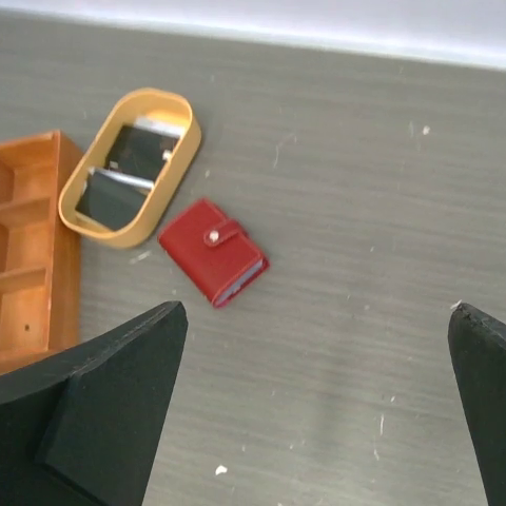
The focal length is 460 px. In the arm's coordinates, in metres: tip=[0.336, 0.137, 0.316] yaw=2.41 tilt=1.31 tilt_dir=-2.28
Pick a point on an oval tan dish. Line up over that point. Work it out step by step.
Oval tan dish: pixel (119, 237)
Spot straight below the gripper: (352, 413)
Gap right in the image: about -0.239 m
Gap up in the image: about 0.176 m
Image right, in the arm's axes = (cos(yaw), sin(yaw)) = (cos(2.41), sin(2.41)) = (-0.744, 0.668)
Image up, in the arm's axes = (-sin(yaw), cos(yaw)) = (-0.668, -0.744)
Move = gap right * image right + gap up * image up = -0.239 * (-0.744, 0.668) + 0.176 * (-0.668, -0.744) = (0.060, -0.291) m
Goal = tip + move = (0.336, 0.137) + (0.060, -0.291) = (0.396, -0.154) m
Distance to move = sqrt(0.060^2 + (-0.291)^2) = 0.297 m
Lined up before moving (within 0.02 m)? 0.297 >= 0.02, so no
